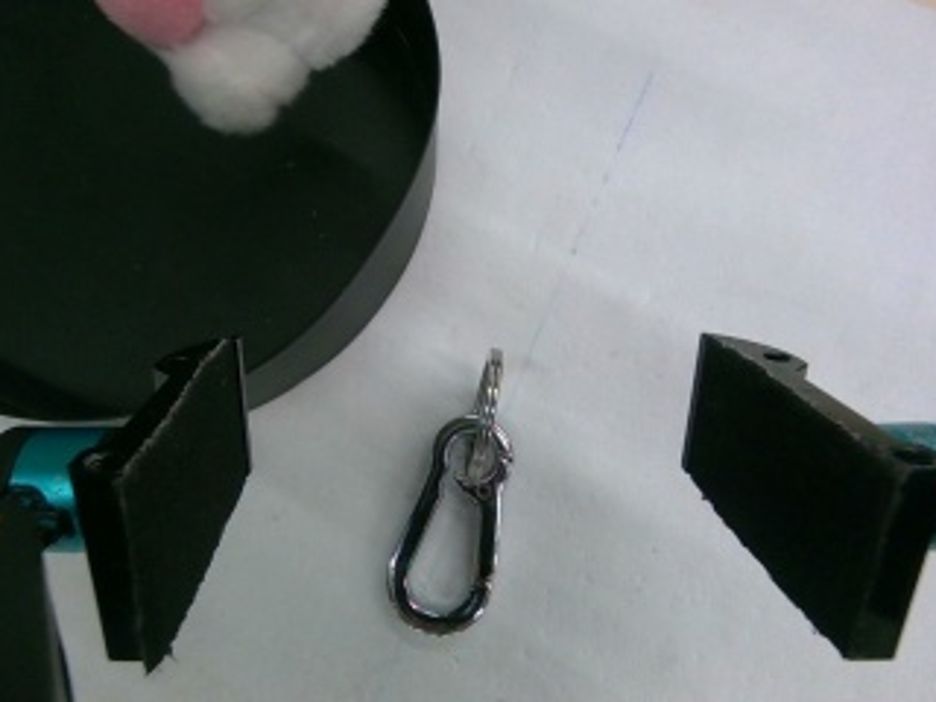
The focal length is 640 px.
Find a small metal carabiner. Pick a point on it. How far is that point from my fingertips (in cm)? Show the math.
Where the fingertips would meet: pixel (450, 387), depth ~ 11.2 cm
Small metal carabiner: pixel (484, 475), depth ~ 14.4 cm
Forward = object depth - fingertip depth = 14.4 - 11.2 = 3.2 cm
Right of the fingertips ~ 1.0 cm
Down from the fingertips ~ 2.2 cm
Straight-line distance = sqrt(forward**2 + right**2 + down**2) = sqrt(3.2**2 + 1.0**2 + 2.2**2) = 4.0 cm
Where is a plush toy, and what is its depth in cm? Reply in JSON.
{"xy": [238, 48], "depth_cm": 11.0}
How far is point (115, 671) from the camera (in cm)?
14.3
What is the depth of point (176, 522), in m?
0.077
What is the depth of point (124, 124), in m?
0.176
